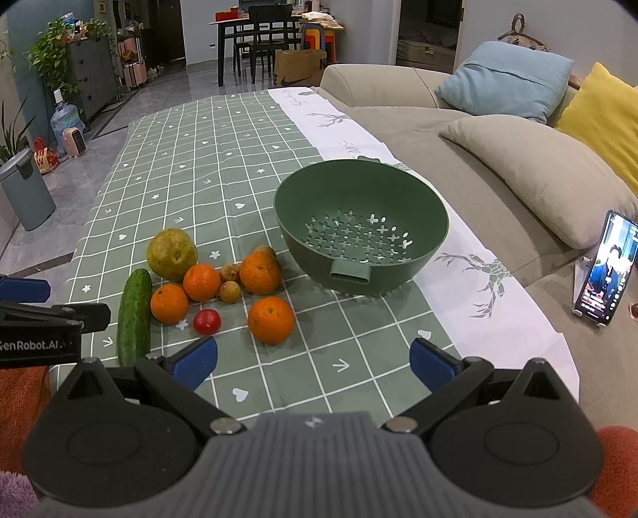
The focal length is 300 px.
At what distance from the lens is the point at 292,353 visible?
28.5 cm

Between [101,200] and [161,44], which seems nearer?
[101,200]

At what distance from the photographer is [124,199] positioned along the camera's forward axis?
1.545 feet

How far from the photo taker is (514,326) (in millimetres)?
303

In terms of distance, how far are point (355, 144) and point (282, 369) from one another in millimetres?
502

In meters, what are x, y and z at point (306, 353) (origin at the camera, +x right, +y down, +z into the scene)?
(-0.009, 0.083, 0.285)

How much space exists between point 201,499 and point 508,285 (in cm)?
42.0

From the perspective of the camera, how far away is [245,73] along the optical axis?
2.956 meters

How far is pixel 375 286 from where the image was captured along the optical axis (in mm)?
280

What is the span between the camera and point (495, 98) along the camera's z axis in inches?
28.95

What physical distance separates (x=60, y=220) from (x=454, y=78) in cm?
190.5

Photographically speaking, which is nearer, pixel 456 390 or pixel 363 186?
pixel 456 390

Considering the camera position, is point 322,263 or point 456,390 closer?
point 456,390

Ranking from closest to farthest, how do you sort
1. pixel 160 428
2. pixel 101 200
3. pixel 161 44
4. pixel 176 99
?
pixel 160 428
pixel 101 200
pixel 176 99
pixel 161 44

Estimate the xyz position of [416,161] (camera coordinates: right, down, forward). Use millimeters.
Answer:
(210, -221, 563)

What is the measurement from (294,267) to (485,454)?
1.068 ft

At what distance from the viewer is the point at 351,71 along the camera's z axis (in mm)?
889

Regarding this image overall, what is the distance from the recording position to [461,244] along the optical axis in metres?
0.399

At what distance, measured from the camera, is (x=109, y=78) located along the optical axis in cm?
238.6

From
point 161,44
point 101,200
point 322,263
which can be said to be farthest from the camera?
point 161,44

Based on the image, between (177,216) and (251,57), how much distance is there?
120.58 inches

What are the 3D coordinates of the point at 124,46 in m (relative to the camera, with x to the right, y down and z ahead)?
(-2.994, -3.506, 2.967)

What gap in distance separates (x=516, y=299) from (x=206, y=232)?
1.431ft
